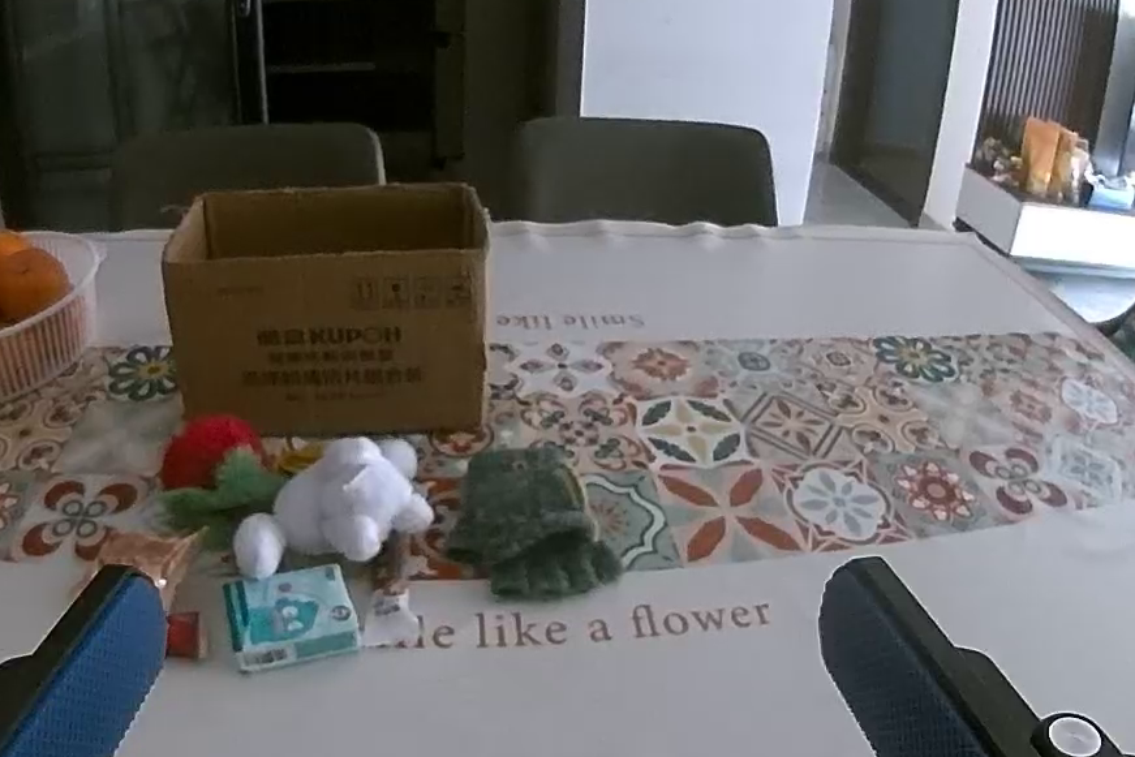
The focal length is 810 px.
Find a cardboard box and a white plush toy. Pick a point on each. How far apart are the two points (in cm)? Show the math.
Cardboard box: at (317, 306), depth ~ 55.2 cm
White plush toy: at (352, 500), depth ~ 45.2 cm
Gap across the image ~ 12.3 cm
Depth gap = 55.2 - 45.2 = 10.0 cm
Total distance = sqrt(gap across the image**2 + depth gap**2) = sqrt(12.3**2 + 10.0**2) = 15.9 cm
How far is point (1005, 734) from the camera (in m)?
0.07
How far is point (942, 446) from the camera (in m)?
0.60
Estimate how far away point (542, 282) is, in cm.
85.5
